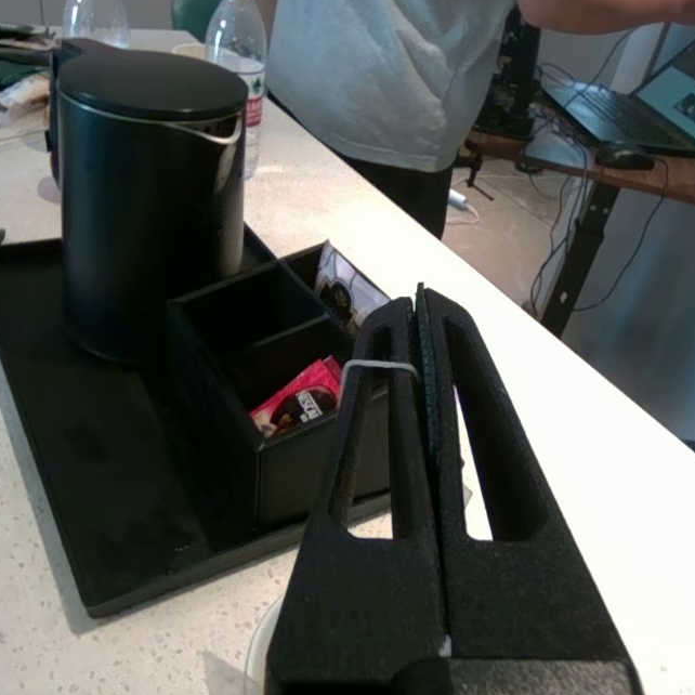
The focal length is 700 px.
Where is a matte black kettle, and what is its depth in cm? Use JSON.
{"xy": [146, 138], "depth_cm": 41.0}
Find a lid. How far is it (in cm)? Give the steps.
Position in the image: (136, 83)
Edges: (59, 70), (245, 100)
Span in pixels = √((245 - 59)² + (100 - 70)²) = 188 px
Physical span ≈ 11.5 cm
Distance from the camera = focal length × physical span / span in pixels = 700 × 11.5 / 188 = 42.8 cm
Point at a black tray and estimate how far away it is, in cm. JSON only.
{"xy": [156, 533], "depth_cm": 38.9}
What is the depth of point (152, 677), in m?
0.330
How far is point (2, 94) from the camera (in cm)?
80.0
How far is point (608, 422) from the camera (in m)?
0.536
